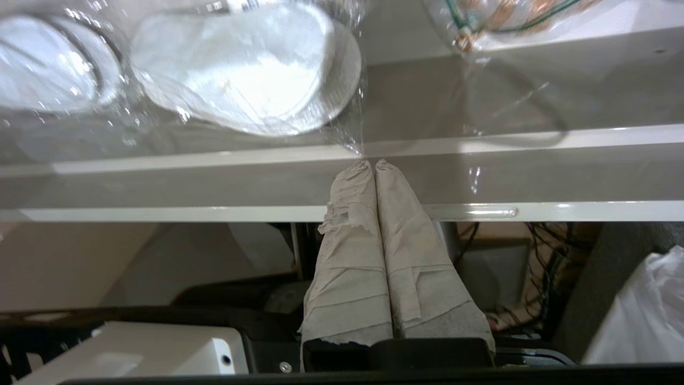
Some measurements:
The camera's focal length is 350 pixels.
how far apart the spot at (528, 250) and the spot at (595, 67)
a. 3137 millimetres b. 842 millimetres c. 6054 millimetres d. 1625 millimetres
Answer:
b.
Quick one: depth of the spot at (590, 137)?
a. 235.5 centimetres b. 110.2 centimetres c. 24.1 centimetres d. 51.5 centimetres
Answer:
c.
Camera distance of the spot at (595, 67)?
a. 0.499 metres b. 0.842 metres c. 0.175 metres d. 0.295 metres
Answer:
d.
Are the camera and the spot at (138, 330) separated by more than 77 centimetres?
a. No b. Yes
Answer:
a.
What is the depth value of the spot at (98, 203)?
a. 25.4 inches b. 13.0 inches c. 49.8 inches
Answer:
b.
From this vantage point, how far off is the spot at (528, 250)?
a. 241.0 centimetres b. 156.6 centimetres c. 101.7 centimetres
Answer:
c.
